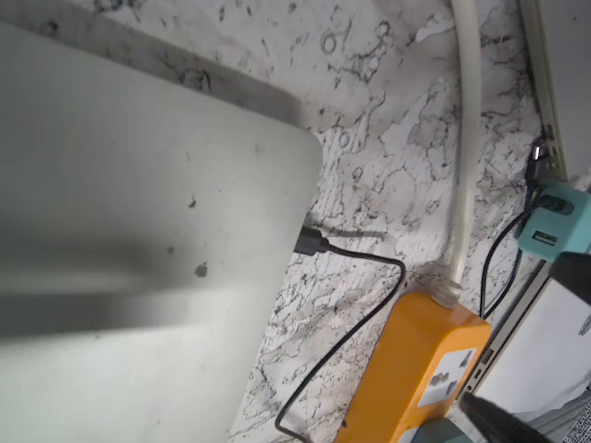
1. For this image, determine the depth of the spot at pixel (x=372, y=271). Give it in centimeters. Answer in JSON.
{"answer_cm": 17.9}
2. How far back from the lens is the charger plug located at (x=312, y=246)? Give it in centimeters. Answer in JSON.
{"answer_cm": 13.5}
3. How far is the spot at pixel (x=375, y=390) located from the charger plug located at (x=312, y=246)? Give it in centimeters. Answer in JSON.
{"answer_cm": 11.2}
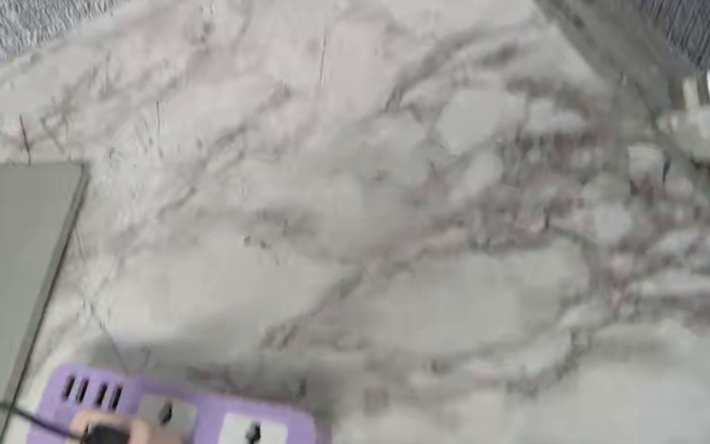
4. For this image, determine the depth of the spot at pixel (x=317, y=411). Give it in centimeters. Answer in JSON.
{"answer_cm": 30.6}
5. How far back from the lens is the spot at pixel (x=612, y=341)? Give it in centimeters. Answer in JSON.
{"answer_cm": 30.2}
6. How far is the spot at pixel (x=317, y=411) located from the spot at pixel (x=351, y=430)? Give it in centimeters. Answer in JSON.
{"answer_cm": 2.1}
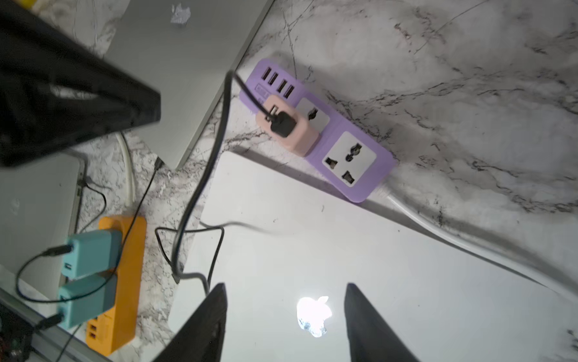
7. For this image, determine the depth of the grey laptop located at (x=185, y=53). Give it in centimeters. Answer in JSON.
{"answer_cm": 27.4}
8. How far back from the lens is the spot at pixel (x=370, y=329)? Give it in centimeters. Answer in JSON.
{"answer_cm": 7.0}
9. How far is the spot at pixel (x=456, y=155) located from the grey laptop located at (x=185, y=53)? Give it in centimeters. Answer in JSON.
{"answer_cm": 32.0}
